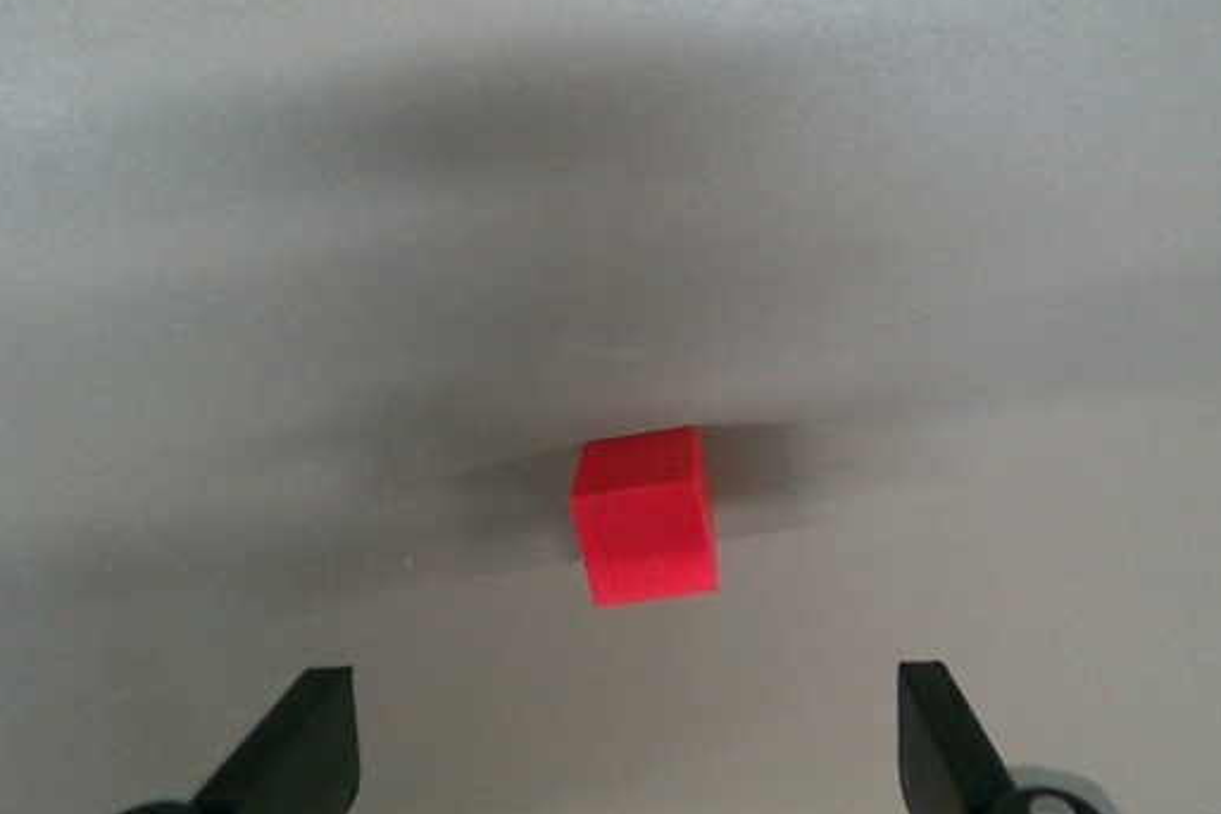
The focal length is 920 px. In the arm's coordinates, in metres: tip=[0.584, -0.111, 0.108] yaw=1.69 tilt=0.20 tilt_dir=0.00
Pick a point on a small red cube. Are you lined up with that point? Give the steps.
Small red cube: pixel (643, 515)
Spot straight below the gripper: (654, 456)
Offset right in the picture ~ -0.003 m
Offset up in the picture ~ -0.013 m
Picture right, in the arm's axes = (cos(yaw), sin(yaw)) = (cos(1.69), sin(1.69)) = (-0.119, 0.993)
Picture up, in the arm's axes = (-sin(yaw), cos(yaw)) = (-0.993, -0.119)
Move = offset right * picture right + offset up * picture up = -0.003 * (-0.119, 0.993) + (-0.013) * (-0.993, -0.119) = (0.013, -0.001) m
Goal = tip + move = (0.584, -0.111) + (0.013, -0.001) = (0.597, -0.112) m
Distance to move = sqrt(0.013**2 + (-0.001)**2) = 0.013 m
Lined up (within 0.02 m)? 0.013 < 0.02, so yes
